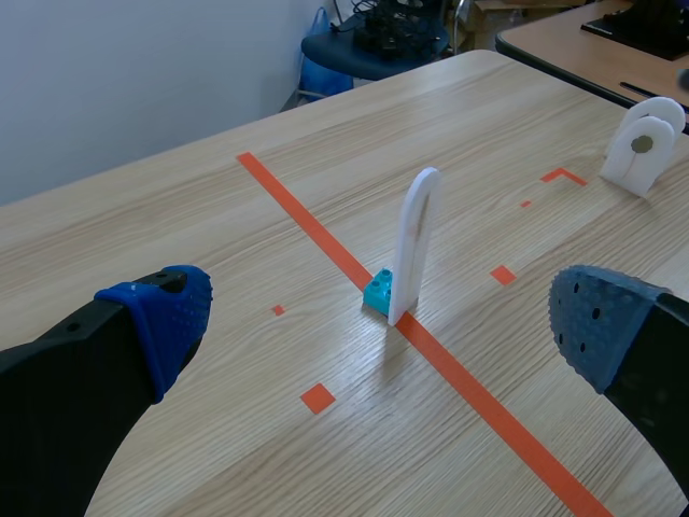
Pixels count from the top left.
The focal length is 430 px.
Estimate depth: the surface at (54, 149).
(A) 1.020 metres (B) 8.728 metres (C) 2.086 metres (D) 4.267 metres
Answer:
A
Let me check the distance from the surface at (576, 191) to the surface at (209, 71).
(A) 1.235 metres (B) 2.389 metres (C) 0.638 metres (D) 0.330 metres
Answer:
A
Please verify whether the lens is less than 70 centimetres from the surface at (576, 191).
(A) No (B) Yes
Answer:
B
